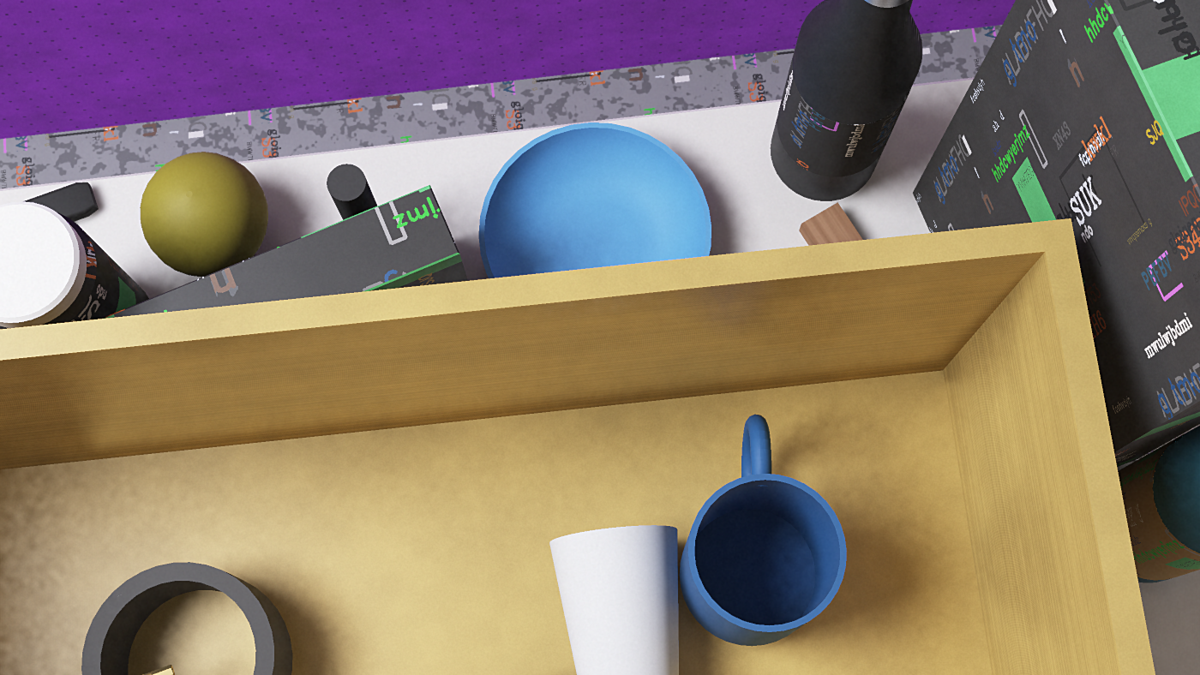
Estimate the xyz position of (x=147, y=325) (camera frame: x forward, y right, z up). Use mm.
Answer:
(677, -185, 5)

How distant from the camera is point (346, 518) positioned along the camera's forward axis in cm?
87.5

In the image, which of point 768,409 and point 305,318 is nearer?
point 305,318

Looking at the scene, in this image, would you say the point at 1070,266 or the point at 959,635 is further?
the point at 959,635

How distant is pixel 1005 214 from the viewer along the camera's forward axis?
787mm

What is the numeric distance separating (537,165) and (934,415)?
25.3cm

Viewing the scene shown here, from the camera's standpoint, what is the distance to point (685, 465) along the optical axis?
881 mm

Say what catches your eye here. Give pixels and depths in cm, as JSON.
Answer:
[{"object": "mug", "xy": [761, 552], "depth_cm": 86.6}, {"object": "ball", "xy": [203, 213], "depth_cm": 85.2}]

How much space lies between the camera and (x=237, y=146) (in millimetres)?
1655

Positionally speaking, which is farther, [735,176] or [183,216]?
[735,176]

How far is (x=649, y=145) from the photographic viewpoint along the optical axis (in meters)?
0.902

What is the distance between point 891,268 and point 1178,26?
147mm

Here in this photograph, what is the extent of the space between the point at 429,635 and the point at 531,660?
5.4 centimetres

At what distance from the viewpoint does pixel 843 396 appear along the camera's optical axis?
890 mm

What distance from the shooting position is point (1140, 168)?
2.056ft

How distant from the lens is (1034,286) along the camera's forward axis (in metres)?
0.704

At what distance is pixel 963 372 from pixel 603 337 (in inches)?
8.37

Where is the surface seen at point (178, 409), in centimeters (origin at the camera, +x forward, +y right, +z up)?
(79.2, -20.1, -3.5)
